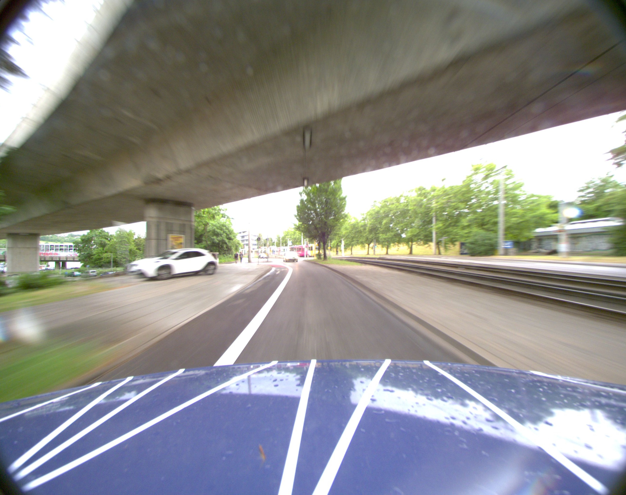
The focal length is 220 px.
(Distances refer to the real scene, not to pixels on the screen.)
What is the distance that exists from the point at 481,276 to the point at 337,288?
778cm

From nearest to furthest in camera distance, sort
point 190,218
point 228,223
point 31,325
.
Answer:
point 31,325
point 190,218
point 228,223

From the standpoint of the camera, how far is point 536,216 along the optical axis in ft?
92.2

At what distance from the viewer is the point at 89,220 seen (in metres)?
31.3

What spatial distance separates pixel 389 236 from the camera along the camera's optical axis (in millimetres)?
52694

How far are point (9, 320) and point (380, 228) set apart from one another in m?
55.8

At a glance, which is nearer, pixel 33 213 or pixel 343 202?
pixel 343 202

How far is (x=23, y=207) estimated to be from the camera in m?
27.7

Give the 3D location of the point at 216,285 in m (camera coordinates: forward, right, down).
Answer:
(9.73, -4.33, 1.58)

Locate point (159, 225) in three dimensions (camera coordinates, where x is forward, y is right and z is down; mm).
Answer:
(19467, -13694, -2144)

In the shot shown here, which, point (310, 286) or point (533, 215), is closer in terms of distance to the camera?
point (310, 286)

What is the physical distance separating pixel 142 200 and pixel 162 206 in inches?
69.9

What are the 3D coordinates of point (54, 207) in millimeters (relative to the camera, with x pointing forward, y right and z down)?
(23424, -27658, -4542)

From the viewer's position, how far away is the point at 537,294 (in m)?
7.45

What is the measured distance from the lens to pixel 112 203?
66.6 feet

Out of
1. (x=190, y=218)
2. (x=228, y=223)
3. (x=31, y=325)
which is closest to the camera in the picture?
(x=31, y=325)

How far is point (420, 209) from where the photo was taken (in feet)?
138

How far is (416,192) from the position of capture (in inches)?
1996

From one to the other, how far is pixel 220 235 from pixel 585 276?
43801 mm

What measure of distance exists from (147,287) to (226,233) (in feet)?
117

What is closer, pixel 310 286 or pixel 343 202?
pixel 310 286

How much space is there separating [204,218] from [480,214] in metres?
47.1

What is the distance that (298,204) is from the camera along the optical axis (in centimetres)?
2516
